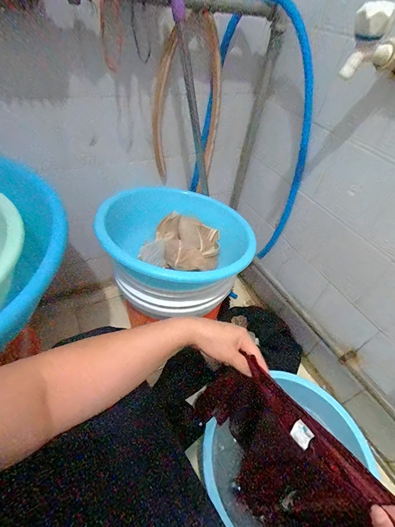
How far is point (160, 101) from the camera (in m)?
0.652
